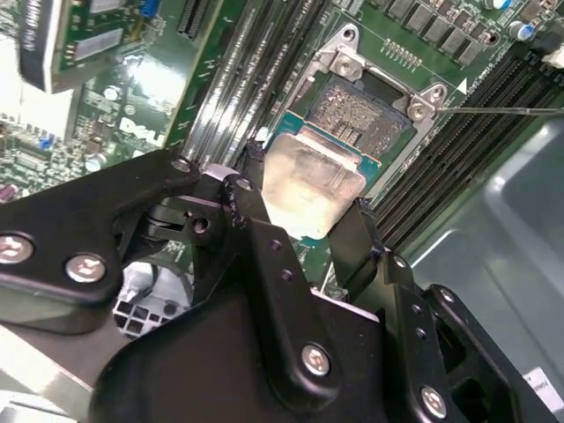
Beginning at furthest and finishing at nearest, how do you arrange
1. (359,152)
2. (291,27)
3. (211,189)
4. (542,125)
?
(542,125)
(291,27)
(359,152)
(211,189)

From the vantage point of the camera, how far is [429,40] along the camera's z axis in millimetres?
163

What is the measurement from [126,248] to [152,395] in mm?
50

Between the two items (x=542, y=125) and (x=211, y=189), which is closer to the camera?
(x=211, y=189)

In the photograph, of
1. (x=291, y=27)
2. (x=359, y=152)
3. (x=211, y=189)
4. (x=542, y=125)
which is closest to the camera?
(x=211, y=189)

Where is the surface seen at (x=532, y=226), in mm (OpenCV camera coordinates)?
(128, 9, 175)

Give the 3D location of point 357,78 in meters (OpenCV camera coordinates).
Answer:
(0.039, -0.066, 0.174)

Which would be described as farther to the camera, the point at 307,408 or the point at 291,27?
the point at 291,27

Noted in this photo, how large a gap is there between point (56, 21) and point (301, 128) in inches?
3.32

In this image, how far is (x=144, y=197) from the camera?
8.6 centimetres

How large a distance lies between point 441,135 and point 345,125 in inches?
2.08

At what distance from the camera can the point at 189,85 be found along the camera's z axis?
14.8cm

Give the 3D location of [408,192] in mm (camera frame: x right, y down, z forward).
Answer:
(78, -11, 213)

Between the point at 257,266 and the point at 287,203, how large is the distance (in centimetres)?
7.3

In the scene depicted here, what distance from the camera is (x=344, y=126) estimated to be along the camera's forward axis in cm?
18.9

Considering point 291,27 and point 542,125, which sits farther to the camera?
point 542,125

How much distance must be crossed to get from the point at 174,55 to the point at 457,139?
0.511 ft

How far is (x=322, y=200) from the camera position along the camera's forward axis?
148 mm

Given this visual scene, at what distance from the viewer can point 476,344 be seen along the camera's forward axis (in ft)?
0.313

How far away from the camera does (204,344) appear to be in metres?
0.062

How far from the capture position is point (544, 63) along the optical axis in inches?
6.44

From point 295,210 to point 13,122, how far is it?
161mm

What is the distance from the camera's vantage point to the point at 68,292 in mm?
55
